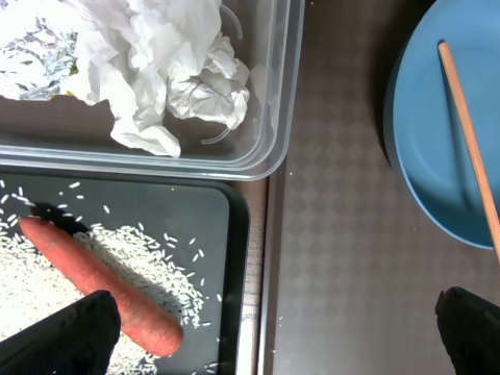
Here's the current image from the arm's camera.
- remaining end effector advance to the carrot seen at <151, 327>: 9.0 centimetres
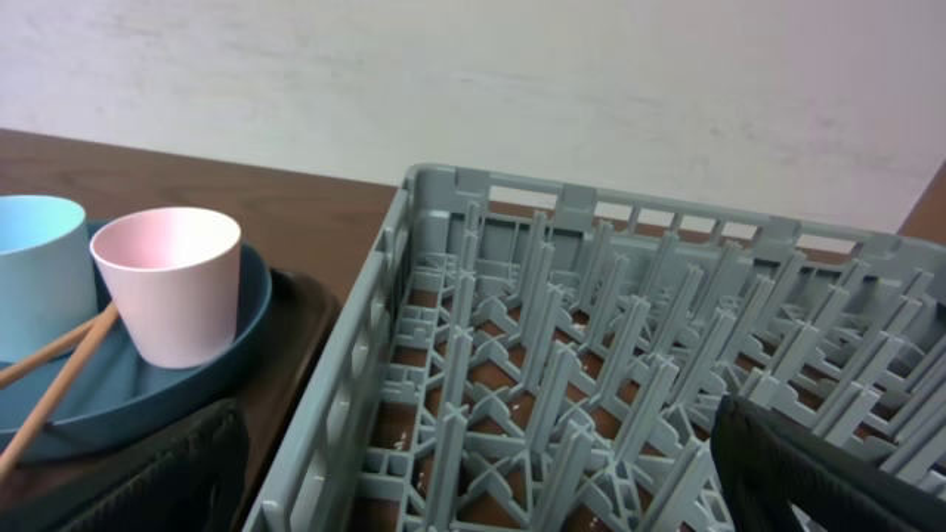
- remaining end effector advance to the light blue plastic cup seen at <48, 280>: 16.0 centimetres
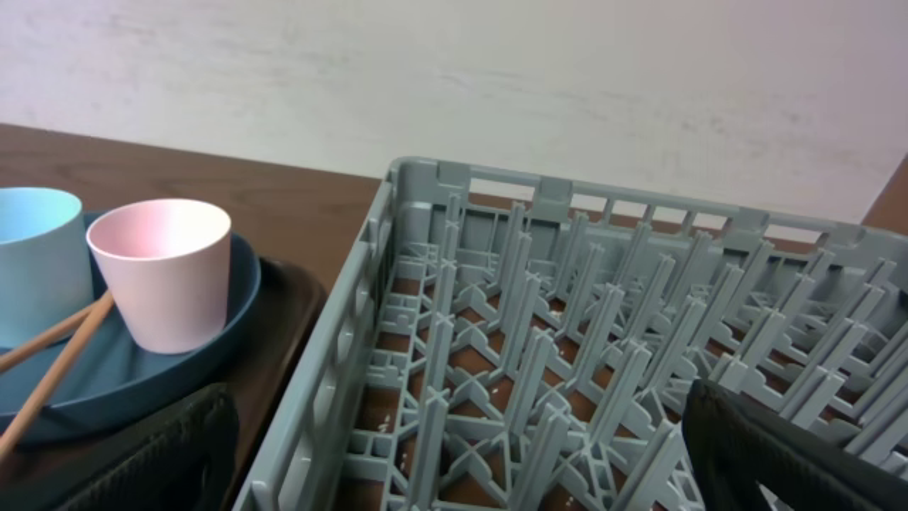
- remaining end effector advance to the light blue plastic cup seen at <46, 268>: 16.0 centimetres
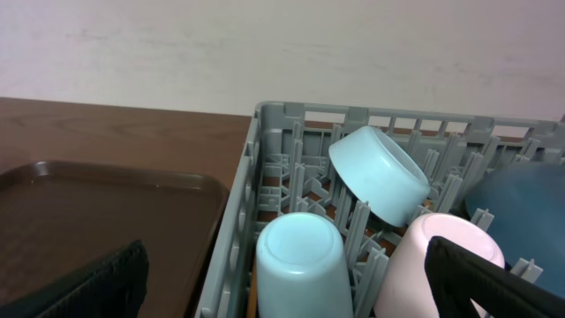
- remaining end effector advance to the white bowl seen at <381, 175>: 17.0 centimetres
